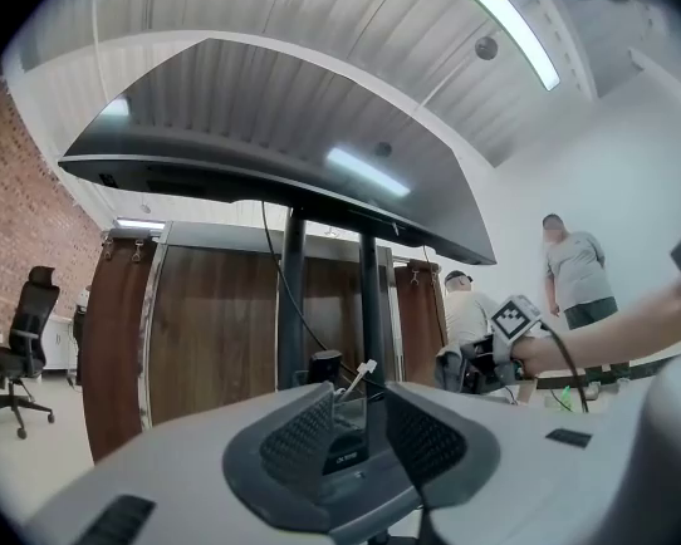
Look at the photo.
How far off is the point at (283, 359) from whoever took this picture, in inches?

14.0 in

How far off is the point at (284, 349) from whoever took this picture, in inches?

14.2 in

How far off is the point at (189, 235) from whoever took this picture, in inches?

19.9 in

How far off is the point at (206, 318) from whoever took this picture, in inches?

17.8 in

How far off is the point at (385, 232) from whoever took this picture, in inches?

17.9 in

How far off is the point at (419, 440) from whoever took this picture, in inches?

2.6 in

